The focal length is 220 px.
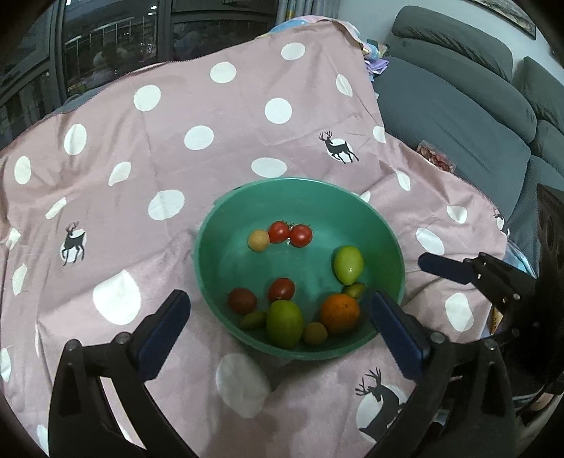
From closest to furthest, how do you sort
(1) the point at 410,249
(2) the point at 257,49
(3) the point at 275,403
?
(3) the point at 275,403 → (1) the point at 410,249 → (2) the point at 257,49

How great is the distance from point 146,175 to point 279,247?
1.003 feet

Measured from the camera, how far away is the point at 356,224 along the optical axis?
0.878 feet

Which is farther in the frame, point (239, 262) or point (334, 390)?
point (239, 262)

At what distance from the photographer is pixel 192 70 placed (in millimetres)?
400

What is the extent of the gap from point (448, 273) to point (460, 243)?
32.3 cm

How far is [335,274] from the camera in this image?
26.8 cm

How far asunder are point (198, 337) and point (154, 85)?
539mm

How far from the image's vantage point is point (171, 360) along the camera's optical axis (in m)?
0.177

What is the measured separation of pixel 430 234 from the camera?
13.93 inches

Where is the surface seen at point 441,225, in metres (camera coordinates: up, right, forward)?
(0.010, 0.343, 0.377)

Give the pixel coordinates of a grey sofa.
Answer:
(458, 116)

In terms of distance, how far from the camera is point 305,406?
13.8 cm

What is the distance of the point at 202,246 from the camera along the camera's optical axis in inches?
7.62

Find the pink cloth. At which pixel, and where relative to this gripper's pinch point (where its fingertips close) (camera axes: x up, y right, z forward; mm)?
(176, 148), offset (215, -234, 280)

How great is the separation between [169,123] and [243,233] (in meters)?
0.357

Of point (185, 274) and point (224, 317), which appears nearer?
point (224, 317)

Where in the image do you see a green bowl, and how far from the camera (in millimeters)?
(299, 181), 266 millimeters

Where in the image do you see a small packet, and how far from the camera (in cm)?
[435,157], 45.8 cm

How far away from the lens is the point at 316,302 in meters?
0.243

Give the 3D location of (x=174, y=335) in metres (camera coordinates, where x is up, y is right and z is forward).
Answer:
(-0.049, -0.050, 0.083)
